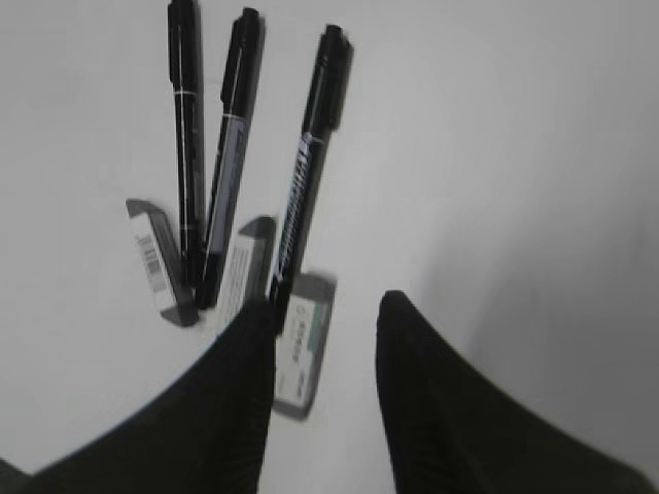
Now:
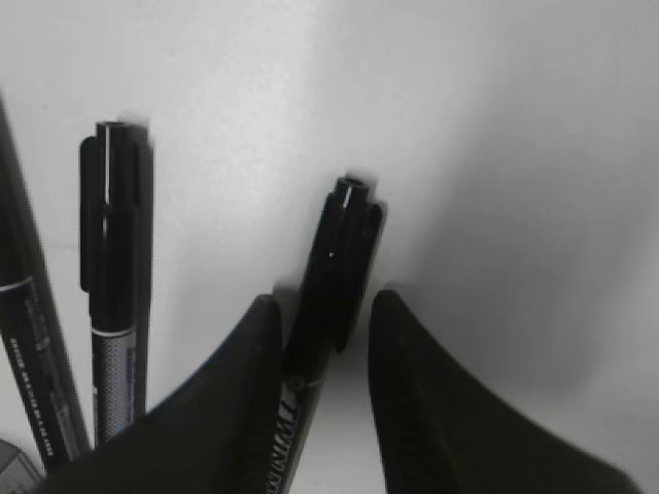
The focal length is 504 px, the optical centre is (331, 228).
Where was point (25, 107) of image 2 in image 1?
[213, 8]
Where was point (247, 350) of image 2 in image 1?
on the gripper
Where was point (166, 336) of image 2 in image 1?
[258, 127]
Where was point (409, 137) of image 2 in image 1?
out of view
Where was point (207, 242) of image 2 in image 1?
[286, 71]
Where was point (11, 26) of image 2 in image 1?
out of view
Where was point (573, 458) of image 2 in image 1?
on the gripper
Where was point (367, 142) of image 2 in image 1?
out of view
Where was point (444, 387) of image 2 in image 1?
on the gripper
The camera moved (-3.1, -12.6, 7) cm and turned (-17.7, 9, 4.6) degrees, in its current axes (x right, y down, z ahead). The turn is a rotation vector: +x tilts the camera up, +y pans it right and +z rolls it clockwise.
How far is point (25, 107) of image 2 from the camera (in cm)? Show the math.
Match in image 1: (213, 8)
Lens distortion: small
Without the rotation = (213, 8) rotated by (17.7, -9, -4.6) degrees = (57, -220)
Disparity in y = -220 − 107 = -327 px
Pixels from centre = -220 − 228 = -448 px
Depth = (focal length × move down − pixels from centre × move ahead) ÷ disparity = (504 × (-12.6) − (-448) × 7) ÷ (-327) = (-6350.4 − (-3136)) ÷ (-327) = -3214.4 ÷ (-327) = 9.8 cm
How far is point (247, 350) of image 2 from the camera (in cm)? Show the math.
Match in image 1: it moves with the camera, so can't triangulate
Depth by eye ≈ 9.1 cm
